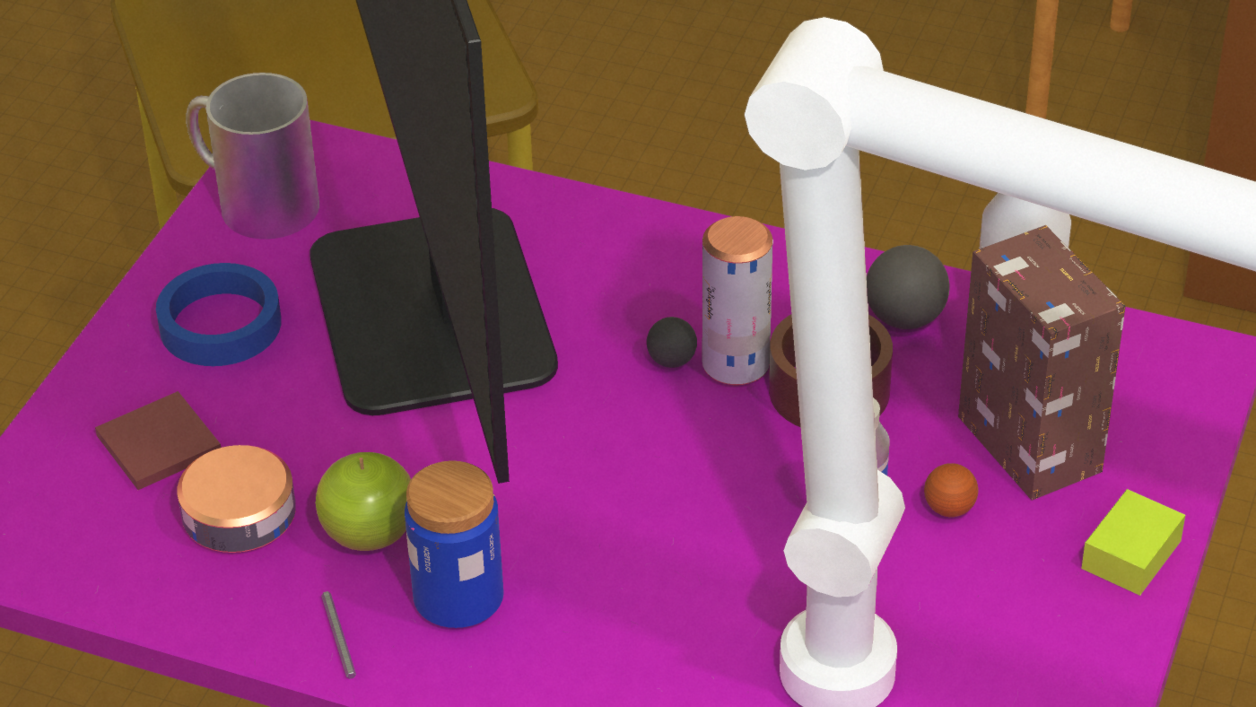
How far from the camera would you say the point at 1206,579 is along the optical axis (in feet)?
10.799

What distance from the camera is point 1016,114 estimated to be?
158.1cm

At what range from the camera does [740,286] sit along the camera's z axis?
209.8 centimetres

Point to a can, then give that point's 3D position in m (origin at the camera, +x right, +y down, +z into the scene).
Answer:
(236, 498), at (-0.287, 0.106, 2.042)

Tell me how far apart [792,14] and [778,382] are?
6.828 feet

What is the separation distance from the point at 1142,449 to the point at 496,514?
51.3 centimetres

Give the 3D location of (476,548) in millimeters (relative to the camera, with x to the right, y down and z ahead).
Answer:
(-105, 136, 1936)

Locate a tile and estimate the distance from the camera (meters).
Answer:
(157, 440), 2.125 meters

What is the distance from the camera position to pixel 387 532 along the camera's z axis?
2.015 meters

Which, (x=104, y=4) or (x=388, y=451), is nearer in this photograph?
(x=388, y=451)

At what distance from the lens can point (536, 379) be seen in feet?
7.115

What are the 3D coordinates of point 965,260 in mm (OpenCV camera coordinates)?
(452, -124, 3722)

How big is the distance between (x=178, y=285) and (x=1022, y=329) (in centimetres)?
68.6

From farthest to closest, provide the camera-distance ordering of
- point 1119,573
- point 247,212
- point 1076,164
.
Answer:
point 247,212 > point 1119,573 > point 1076,164

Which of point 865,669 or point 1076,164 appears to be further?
point 865,669

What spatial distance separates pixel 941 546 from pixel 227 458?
533mm

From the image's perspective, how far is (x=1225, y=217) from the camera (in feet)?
5.046

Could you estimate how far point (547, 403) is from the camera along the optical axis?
2.162 meters

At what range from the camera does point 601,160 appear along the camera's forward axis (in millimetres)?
3892
